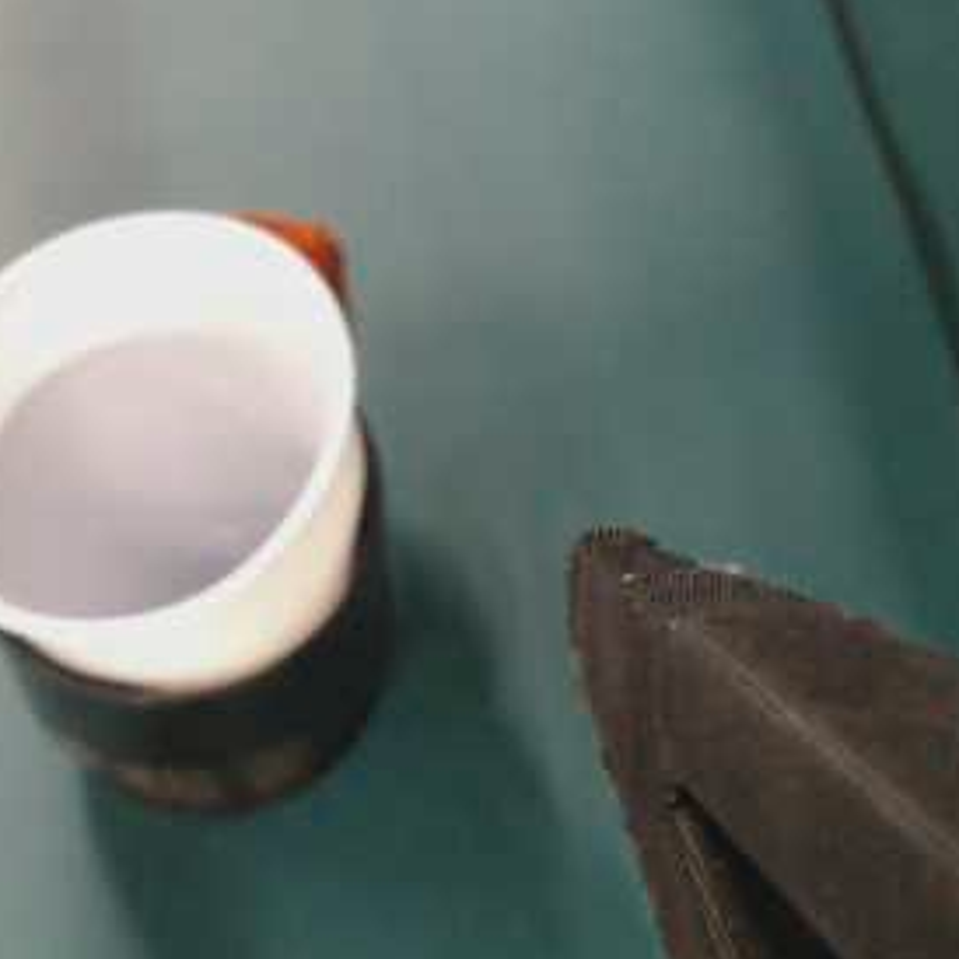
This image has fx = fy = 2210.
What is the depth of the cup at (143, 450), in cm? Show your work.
Physical size ≈ 9.6 cm
Edges: (8, 270), (340, 712)
Apparent size = √((340 − 8)² + (712 − 270)²) = 553 px
Distance = focal length × physical size ÷ apparent size = 2210 × 9.6 ÷ 553 = 38.4 cm
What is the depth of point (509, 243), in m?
0.464
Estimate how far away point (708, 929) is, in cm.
10.6
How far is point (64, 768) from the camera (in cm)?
42.1
